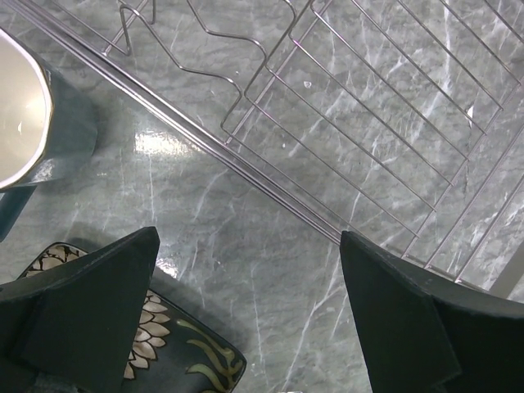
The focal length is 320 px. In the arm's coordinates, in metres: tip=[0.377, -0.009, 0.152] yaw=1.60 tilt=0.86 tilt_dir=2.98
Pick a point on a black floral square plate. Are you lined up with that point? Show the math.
Black floral square plate: pixel (177, 355)
Going straight down, the gripper lands at: (221, 211)
Offset right in the image: about -0.039 m
Offset up in the image: about -0.126 m
Image right, in the arm's axes = (cos(yaw), sin(yaw)) = (cos(1.60), sin(1.60)) = (-0.029, 1.000)
Image up, in the arm's axes = (-sin(yaw), cos(yaw)) = (-1.000, -0.029)
Move = offset right * image right + offset up * image up = -0.039 * (-0.029, 1.000) + (-0.126) * (-1.000, -0.029) = (0.127, -0.035) m
Goal = tip + move = (0.377, -0.009) + (0.127, -0.035) = (0.504, -0.044) m
Distance to move = sqrt(0.127^2 + (-0.035)^2) = 0.132 m
Lined up (within 0.02 m)? 0.132 >= 0.02, so no
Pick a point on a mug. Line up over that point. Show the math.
Mug: pixel (47, 120)
Going straight down, the gripper lands at: (221, 211)
Offset right in the image: about -0.093 m
Offset up in the image: about 0.053 m
Image right, in the arm's axes = (cos(yaw), sin(yaw)) = (cos(1.60), sin(1.60)) = (-0.029, 1.000)
Image up, in the arm's axes = (-sin(yaw), cos(yaw)) = (-1.000, -0.029)
Move = offset right * image right + offset up * image up = -0.093 * (-0.029, 1.000) + 0.053 * (-1.000, -0.029) = (-0.050, -0.095) m
Goal = tip + move = (0.377, -0.009) + (-0.050, -0.095) = (0.327, -0.104) m
Distance to move = sqrt((-0.050)^2 + (-0.095)^2) = 0.107 m
Lined up before moving (within 0.02 m)? 0.107 >= 0.02, so no
